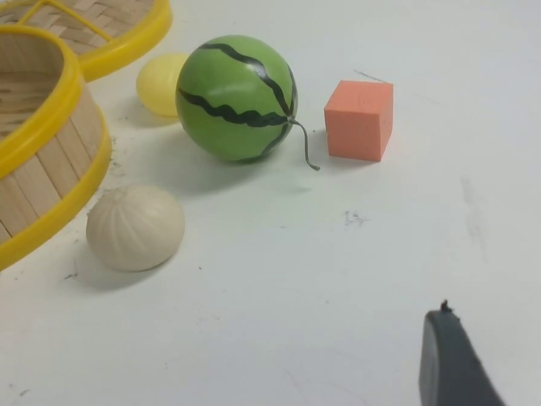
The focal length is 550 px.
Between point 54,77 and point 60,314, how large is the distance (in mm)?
205

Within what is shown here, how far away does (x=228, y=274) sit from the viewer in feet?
0.99

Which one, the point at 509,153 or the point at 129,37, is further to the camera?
the point at 129,37

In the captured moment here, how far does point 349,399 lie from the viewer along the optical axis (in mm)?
239

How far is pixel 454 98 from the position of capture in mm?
381

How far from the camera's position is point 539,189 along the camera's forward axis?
1.010 ft

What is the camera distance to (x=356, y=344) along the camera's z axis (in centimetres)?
25.8

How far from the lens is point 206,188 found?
0.36 metres

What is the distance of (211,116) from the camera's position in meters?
0.33

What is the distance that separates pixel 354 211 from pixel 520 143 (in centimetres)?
11.5

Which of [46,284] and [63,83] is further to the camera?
[63,83]

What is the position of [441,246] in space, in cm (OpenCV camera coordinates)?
(9.1, 2.3, 29.0)

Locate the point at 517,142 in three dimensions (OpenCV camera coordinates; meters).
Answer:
(0.153, -0.038, 0.339)

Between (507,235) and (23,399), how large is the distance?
0.845ft

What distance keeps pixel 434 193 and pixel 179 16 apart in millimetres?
346

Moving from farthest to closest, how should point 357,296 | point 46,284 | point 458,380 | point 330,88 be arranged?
point 330,88 > point 46,284 > point 357,296 > point 458,380

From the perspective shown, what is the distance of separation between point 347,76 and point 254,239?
0.17m

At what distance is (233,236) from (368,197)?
0.273ft

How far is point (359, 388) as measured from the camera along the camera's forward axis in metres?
0.24

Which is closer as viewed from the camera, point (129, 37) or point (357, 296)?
point (357, 296)

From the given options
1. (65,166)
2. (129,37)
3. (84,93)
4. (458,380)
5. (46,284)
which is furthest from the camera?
(129,37)

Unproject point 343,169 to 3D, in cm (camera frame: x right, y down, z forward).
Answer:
(4.7, -2.1, 34.8)

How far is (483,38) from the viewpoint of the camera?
0.43 meters
